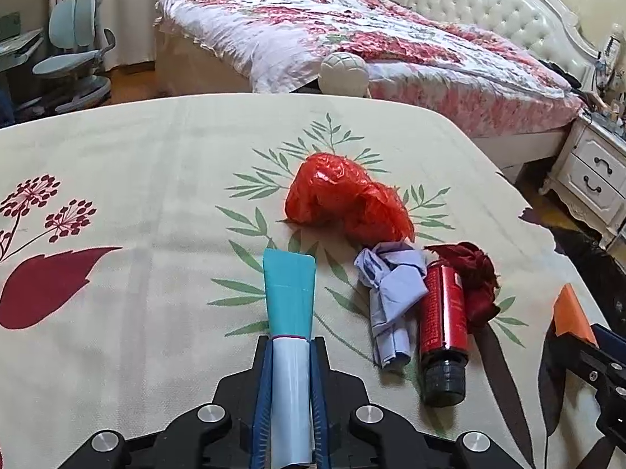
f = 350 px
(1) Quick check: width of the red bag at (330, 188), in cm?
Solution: Approximately 3.7 centimeters.
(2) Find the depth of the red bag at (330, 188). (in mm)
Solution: The depth is 178 millimeters.
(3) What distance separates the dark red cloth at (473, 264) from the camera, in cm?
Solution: Around 16.3 centimeters.
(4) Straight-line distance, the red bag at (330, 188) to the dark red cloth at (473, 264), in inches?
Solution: They're about 3.4 inches apart.
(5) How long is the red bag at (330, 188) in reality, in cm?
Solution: It's 6.8 centimeters long.
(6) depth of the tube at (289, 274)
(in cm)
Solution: Depth: 14.1 centimeters.
